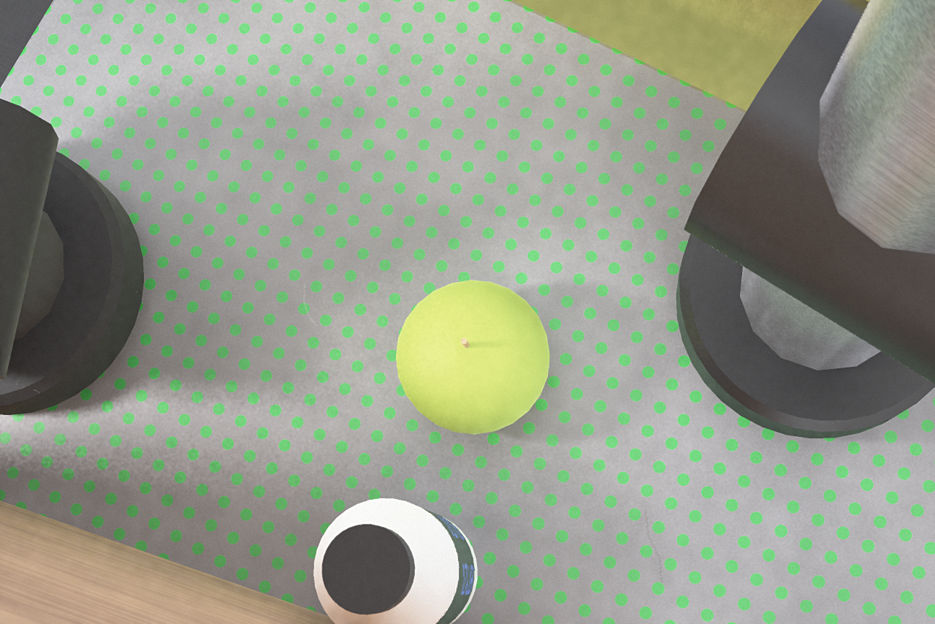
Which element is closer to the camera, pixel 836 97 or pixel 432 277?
pixel 836 97

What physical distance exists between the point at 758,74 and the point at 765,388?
250 millimetres

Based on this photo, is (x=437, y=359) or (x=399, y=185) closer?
(x=437, y=359)

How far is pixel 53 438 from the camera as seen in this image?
0.633 metres

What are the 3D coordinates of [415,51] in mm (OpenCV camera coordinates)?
(-24, -119, 652)

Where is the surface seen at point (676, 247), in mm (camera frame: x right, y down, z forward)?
(91, -28, 623)

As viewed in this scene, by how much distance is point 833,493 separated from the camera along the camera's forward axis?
597 millimetres

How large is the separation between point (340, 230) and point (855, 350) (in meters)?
0.236

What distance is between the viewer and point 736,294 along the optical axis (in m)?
0.581

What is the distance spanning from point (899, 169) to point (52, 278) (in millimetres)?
370

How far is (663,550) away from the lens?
59.9 cm

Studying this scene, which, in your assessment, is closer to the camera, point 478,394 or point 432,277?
point 478,394

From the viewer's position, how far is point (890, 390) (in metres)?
0.568

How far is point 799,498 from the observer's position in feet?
1.962

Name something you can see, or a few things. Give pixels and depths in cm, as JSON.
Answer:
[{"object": "bottle", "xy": [394, 566], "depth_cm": 47.5}]

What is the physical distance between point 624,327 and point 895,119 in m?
0.275

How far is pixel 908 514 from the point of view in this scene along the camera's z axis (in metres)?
0.593

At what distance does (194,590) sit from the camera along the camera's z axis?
526 mm
